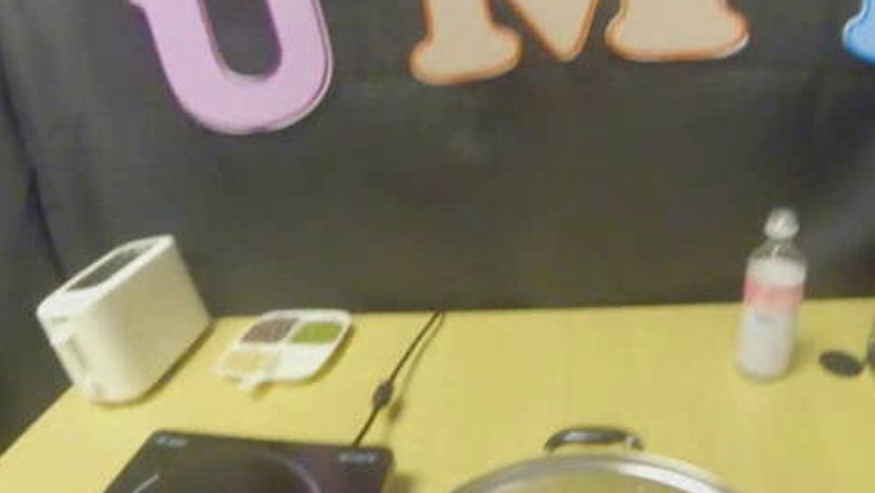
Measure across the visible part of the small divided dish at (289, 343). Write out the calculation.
Physical size ≈ 15.9 cm
Opposite edges: (225, 355), (348, 339)
Apparent size = √((348 − 225)² + (355 − 339)²) = 124 px
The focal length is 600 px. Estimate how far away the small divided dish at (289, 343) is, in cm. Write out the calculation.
Depth = focal length × physical size ÷ apparent size = 600 × 15.9 ÷ 124 = 76.9 cm
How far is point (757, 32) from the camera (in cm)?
50.2
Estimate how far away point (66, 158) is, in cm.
67.7
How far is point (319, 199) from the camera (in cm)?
72.0
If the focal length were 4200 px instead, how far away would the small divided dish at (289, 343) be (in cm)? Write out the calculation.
Depth = focal length × physical size ÷ apparent size = 4200 × 15.9 ÷ 124 = 538.5 cm
